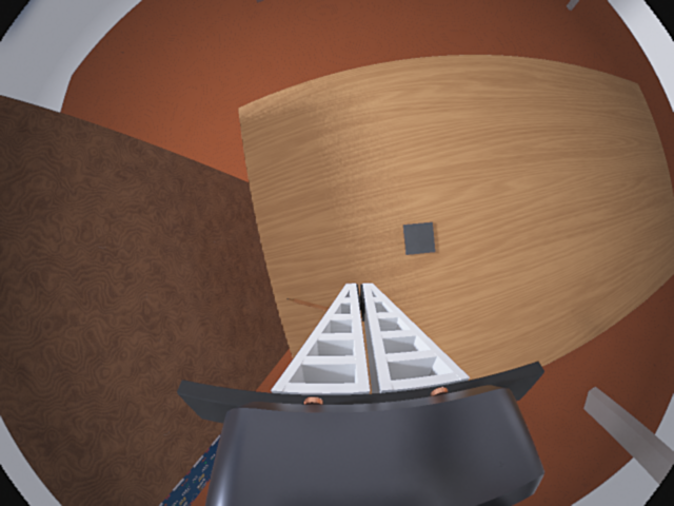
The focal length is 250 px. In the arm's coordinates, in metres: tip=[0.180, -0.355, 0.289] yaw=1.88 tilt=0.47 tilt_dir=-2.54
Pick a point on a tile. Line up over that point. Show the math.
Tile: pixel (418, 238)
Where the gripper would land: (369, 253)
Gap right in the image ≈ 0.082 m
Gap up in the image ≈ 0.024 m
Image right, in the arm's axes = (cos(yaw), sin(yaw)) = (cos(1.88), sin(1.88)) = (-0.304, 0.953)
Image up, in the arm's axes = (-sin(yaw), cos(yaw)) = (-0.953, -0.304)
Move = gap right × image right + gap up × image up = 0.082 × (-0.304, 0.953) + 0.024 × (-0.953, -0.304) = (-0.048, 0.071) m
Target = tip + move = (0.180, -0.355) + (-0.048, 0.071) = (0.132, -0.284) m
Distance to move = √((-0.048)² + 0.071²) = 0.086 m
Lined up to begin with (within 0.02 m)? 0.086 ≥ 0.02, so no
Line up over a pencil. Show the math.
Pencil: pixel (309, 304)
Where the gripper would land: (369, 253)
Gap right in the image ≈ -0.105 m
Gap up in the image ≈ -0.086 m
Image right, in the arm's axes = (cos(yaw), sin(yaw)) = (cos(1.88), sin(1.88)) = (-0.304, 0.953)
Image up, in the arm's axes = (-sin(yaw), cos(yaw)) = (-0.953, -0.304)
Move = gap right × image right + gap up × image up = -0.105 × (-0.304, 0.953) + (-0.086) × (-0.953, -0.304) = (0.114, -0.074) m
Target = tip + move = (0.180, -0.355) + (0.114, -0.074) = (0.294, -0.429) m
Distance to move = √(0.114² + (-0.074)²) = 0.136 m
Lined up to begin with (within 0.02 m)? 0.136 ≥ 0.02, so no
